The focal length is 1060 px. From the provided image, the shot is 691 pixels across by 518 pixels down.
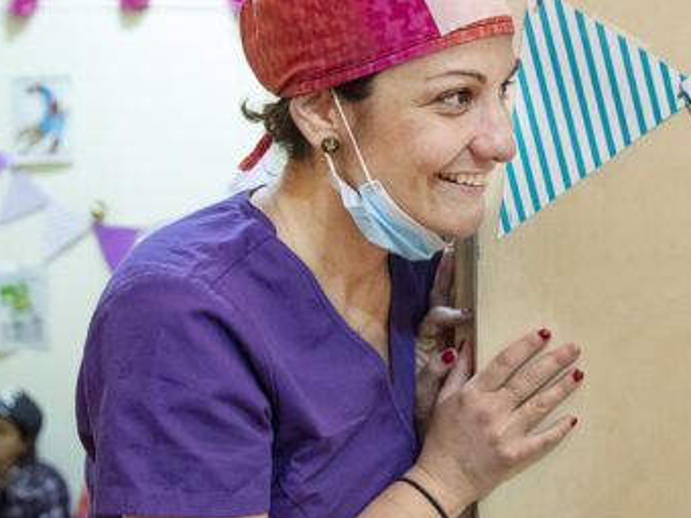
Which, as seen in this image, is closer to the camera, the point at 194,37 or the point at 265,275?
the point at 265,275

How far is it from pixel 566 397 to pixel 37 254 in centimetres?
325

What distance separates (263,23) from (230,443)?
1.27 ft

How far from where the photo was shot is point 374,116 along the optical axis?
38.2 inches

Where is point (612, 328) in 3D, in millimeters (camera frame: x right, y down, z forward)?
(274, 71, 1059)

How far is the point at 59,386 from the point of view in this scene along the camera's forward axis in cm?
410

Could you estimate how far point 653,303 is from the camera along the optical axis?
3.46ft

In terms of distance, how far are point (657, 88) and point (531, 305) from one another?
0.25 metres

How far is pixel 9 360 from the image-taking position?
4.11 metres

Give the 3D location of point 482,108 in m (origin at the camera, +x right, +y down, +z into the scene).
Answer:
(0.13, -0.14, 0.97)

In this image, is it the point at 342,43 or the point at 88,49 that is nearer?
the point at 342,43

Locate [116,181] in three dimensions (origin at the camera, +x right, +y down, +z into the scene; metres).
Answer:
(-0.79, -0.27, 3.99)

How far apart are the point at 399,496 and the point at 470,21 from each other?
0.45 m

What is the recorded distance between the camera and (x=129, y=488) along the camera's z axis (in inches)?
36.2

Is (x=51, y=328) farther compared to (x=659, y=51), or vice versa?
(x=51, y=328)

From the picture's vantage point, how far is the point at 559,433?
105 centimetres

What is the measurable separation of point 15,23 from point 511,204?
328cm

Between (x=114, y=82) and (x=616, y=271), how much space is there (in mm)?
3153

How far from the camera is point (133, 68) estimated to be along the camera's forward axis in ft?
12.9

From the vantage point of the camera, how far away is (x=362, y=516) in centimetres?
101

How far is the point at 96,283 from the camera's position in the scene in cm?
402
